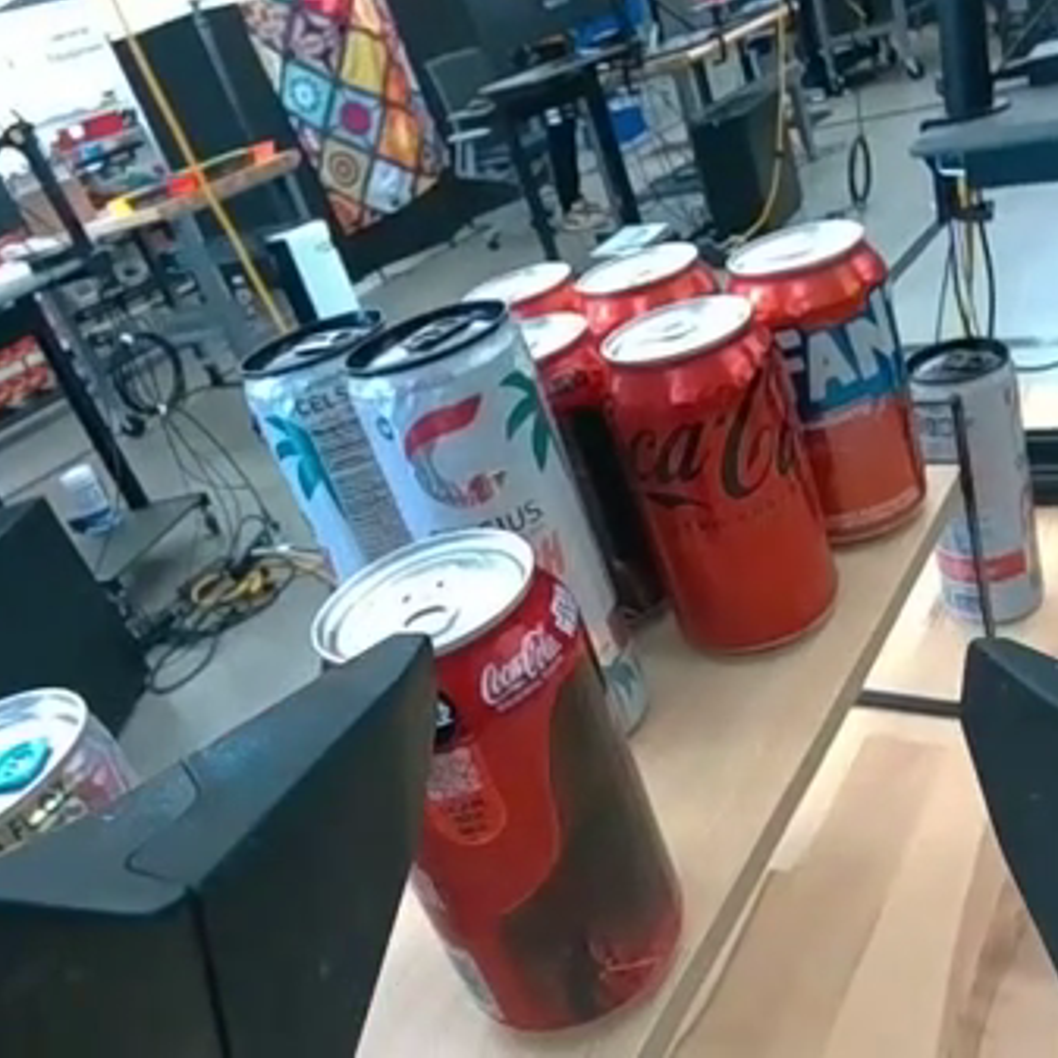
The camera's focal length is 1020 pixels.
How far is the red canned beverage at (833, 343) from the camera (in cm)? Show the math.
Actual size ≈ 12.7 cm
Edges: (787, 232), (906, 519)
Size in pixels = √((906 − 787)² + (519 − 232)²) = 311 px
Depth = focal length × actual size ÷ size in pixels = 1020 × 12.7 ÷ 311 = 41.7 cm
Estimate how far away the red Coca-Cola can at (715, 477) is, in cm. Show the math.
Actual size ≈ 5.9 cm
Edges: (640, 503), (801, 449)
Size in pixels = √((801 − 640)² + (503 − 449)²) = 170 px
Depth = focal length × actual size ÷ size in pixels = 1020 × 5.9 ÷ 170 = 35.4 cm
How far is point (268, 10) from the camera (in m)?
5.216
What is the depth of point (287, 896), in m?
0.069
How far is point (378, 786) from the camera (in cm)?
8.6
